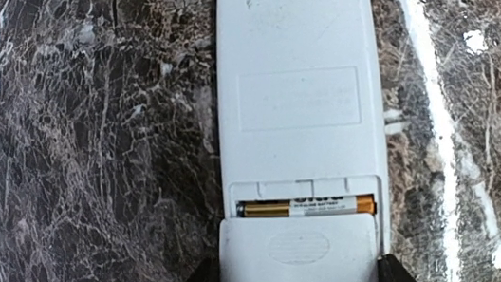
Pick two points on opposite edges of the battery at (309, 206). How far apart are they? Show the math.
Actual size ≈ 4.4 cm
Edges: (237, 209), (375, 204)
Apparent size = √((375 - 237)² + (209 - 204)²) = 138 px
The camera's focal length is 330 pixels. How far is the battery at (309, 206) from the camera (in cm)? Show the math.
Depth = focal length × actual size / apparent size = 330 × 4.4 / 138 = 10.5 cm
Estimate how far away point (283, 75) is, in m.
0.103
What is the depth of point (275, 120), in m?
0.101
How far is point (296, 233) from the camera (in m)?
0.093
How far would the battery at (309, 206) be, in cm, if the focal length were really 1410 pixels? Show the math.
Depth = focal length × actual size / apparent size = 1410 × 4.4 / 138 = 45.0 cm
